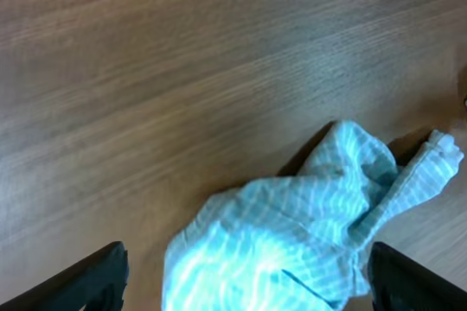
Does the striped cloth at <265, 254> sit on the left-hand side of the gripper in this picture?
no

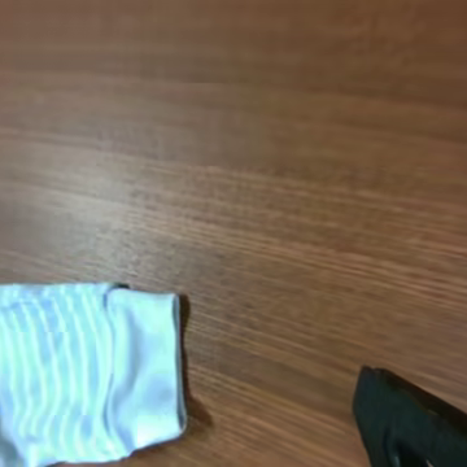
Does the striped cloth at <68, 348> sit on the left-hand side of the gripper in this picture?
yes

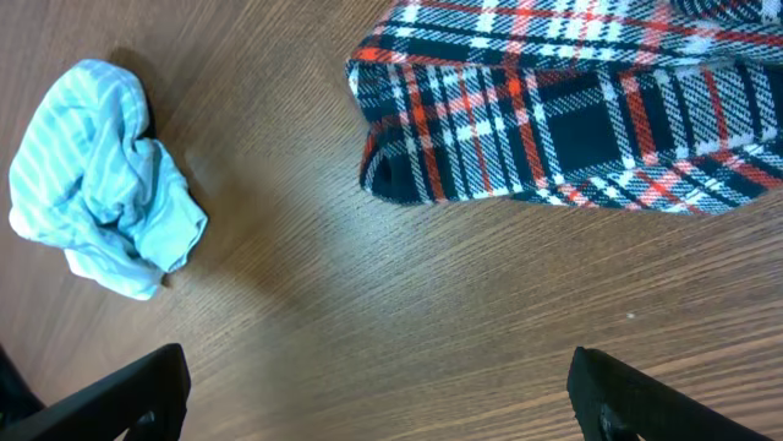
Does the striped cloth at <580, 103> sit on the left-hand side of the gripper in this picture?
no

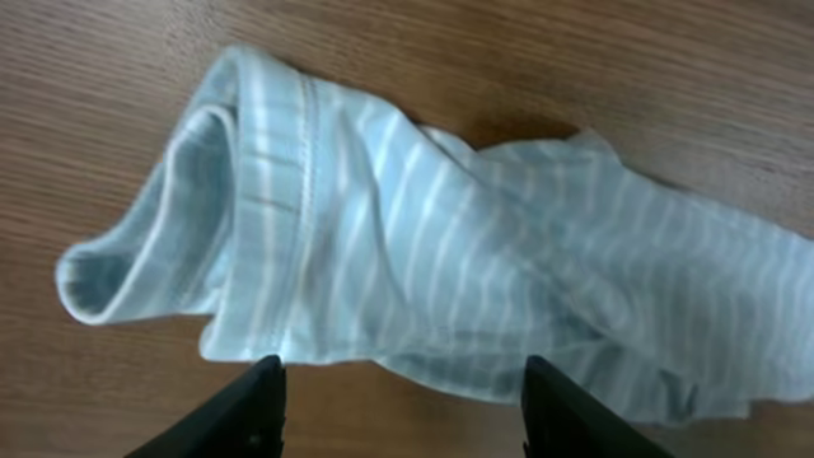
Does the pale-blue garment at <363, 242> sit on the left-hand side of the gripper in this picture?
yes

